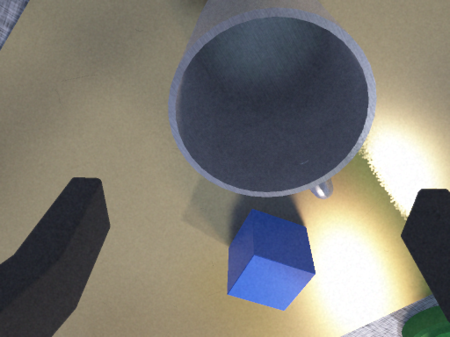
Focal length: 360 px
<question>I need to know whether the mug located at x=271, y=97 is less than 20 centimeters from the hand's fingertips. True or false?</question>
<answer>True</answer>
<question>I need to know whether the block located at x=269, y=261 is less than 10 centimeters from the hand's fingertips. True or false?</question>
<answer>False</answer>
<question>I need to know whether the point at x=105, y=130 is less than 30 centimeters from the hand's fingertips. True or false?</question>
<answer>True</answer>
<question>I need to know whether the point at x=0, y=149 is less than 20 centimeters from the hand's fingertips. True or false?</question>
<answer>False</answer>
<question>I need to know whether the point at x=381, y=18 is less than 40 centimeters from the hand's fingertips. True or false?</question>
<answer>True</answer>
